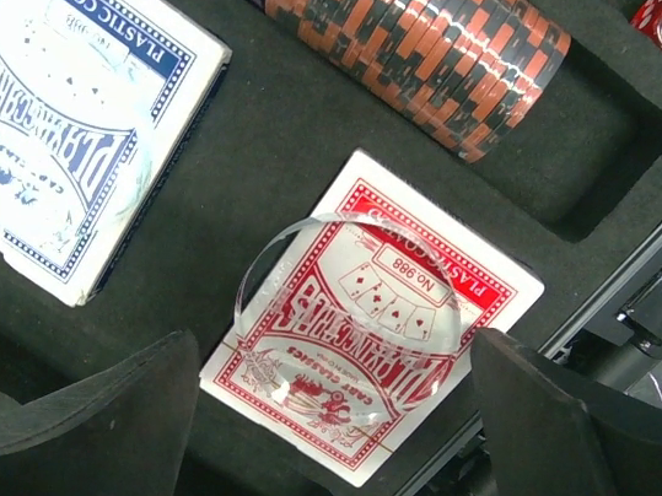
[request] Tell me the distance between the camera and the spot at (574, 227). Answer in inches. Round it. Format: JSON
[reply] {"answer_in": 6}
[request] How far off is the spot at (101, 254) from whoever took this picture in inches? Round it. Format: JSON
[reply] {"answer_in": 6}
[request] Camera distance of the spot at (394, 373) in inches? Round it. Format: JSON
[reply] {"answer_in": 6}
